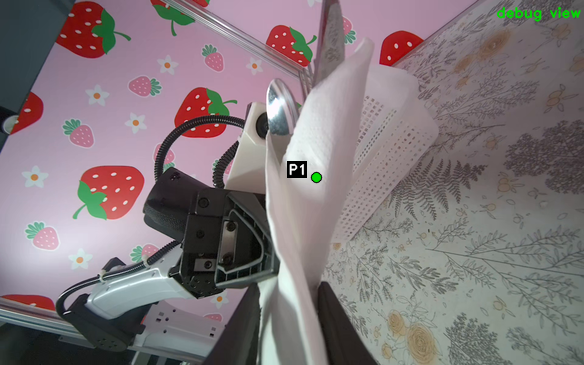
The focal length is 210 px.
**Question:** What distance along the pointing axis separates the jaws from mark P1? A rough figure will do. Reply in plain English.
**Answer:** Something like 0.02 m.

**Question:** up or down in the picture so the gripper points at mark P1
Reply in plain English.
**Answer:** Go up.

